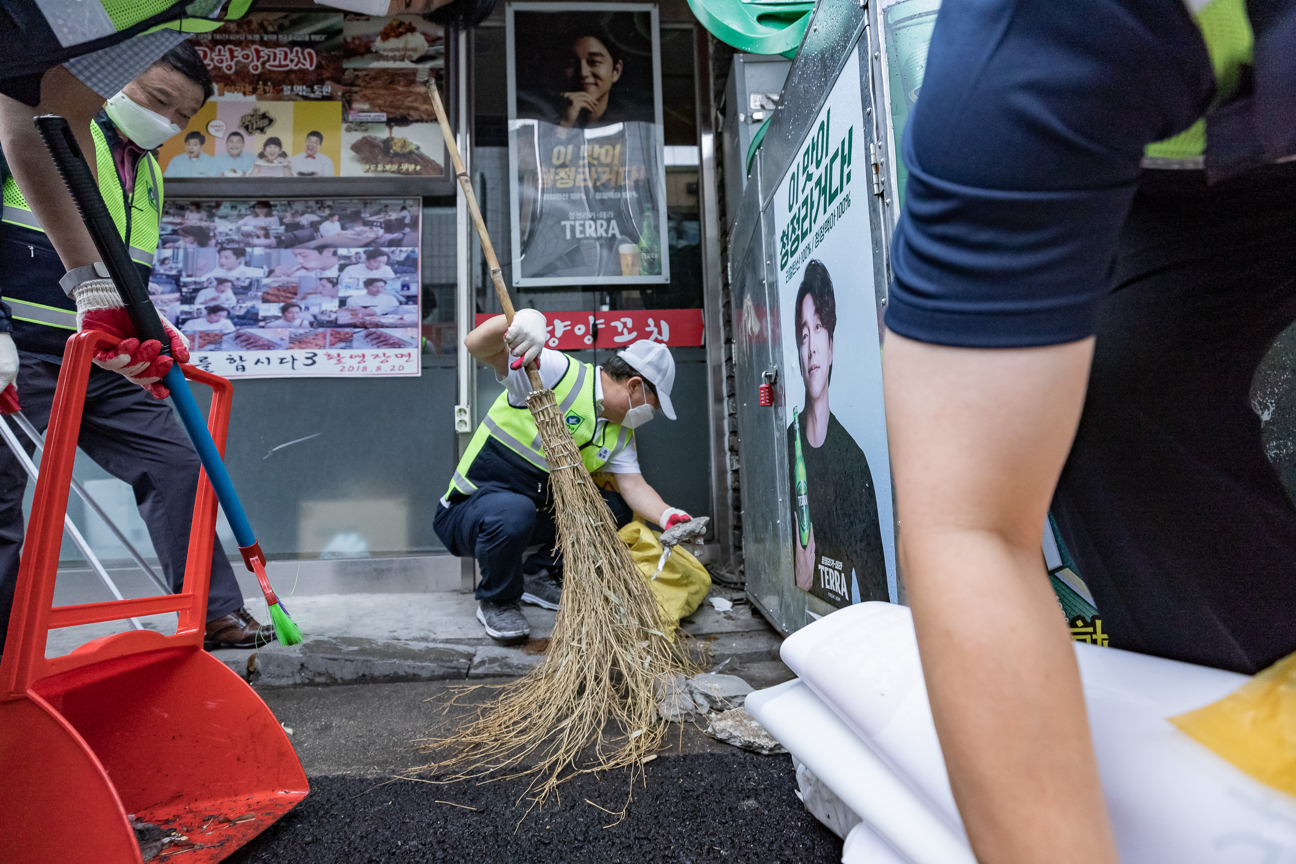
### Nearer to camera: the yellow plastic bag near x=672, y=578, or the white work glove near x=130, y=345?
white work glove

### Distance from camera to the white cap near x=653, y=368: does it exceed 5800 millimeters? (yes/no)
No

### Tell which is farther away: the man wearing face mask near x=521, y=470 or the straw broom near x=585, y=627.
man wearing face mask

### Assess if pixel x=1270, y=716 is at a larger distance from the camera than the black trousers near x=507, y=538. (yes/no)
No

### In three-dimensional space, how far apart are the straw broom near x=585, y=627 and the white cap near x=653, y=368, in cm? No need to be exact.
87

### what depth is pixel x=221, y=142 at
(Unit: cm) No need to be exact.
264

